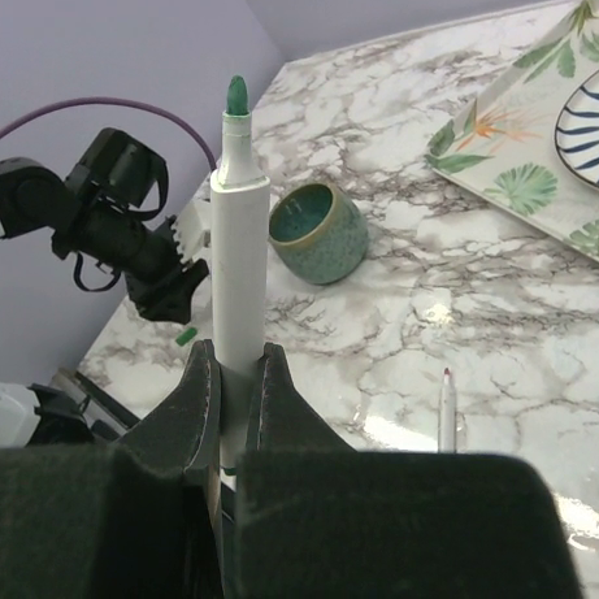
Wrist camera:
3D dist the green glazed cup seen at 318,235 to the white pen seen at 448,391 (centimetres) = 20.1
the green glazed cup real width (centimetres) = 9.9
